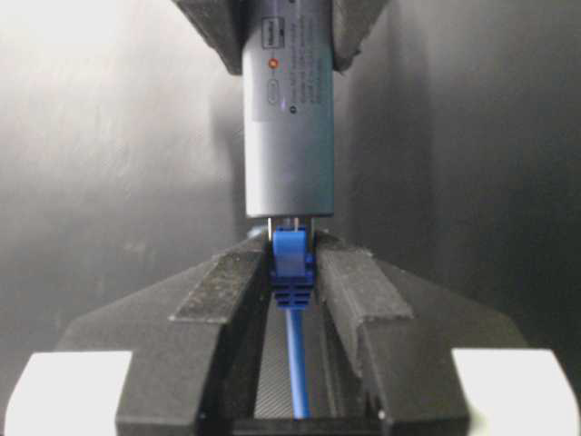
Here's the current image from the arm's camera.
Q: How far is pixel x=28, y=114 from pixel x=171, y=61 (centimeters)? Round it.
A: 6
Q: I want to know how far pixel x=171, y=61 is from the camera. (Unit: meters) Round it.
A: 0.22
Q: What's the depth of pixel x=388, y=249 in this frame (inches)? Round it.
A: 8
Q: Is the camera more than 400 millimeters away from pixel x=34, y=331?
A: No
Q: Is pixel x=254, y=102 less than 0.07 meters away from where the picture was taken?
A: No
